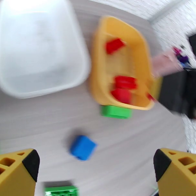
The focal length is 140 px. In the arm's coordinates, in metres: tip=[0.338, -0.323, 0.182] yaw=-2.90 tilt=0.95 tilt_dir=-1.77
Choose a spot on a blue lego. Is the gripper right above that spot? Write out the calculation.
Blue lego: at (83, 147)
Going straight down, the gripper lands at: (45, 148)
Error right in the picture ≈ 0.061 m
Error up in the picture ≈ 0.007 m
Picture right, in the arm's axes = (cos(yaw), sin(yaw)) = (cos(-2.90), sin(-2.90)) = (-0.971, -0.239)
Picture up, in the arm's axes = (-sin(yaw), cos(yaw)) = (0.239, -0.971)
Move = error right * picture right + error up * picture up = 0.061 * (-0.971, -0.239) + 0.007 * (0.239, -0.971) = (-0.058, -0.021) m
Goal = tip + move = (0.338, -0.323) + (-0.058, -0.021) = (0.280, -0.344) m
Length of the move = sqrt((-0.058)^2 + (-0.021)^2) = 0.062 m
Lined up (within 0.02 m)? 0.062 >= 0.02, so no
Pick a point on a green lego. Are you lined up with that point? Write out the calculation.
Green lego: at (116, 112)
Going straight down, the gripper lands at: (45, 148)
Error right in the picture ≈ 0.136 m
Error up in the picture ≈ 0.079 m
Picture right, in the arm's axes = (cos(yaw), sin(yaw)) = (cos(-2.90), sin(-2.90)) = (-0.971, -0.239)
Picture up, in the arm's axes = (-sin(yaw), cos(yaw)) = (0.239, -0.971)
Move = error right * picture right + error up * picture up = 0.136 * (-0.971, -0.239) + 0.079 * (0.239, -0.971) = (-0.113, -0.109) m
Goal = tip + move = (0.338, -0.323) + (-0.113, -0.109) = (0.225, -0.432) m
Length of the move = sqrt((-0.113)^2 + (-0.109)^2) = 0.157 m
Lined up (within 0.02 m)? 0.157 >= 0.02, so no
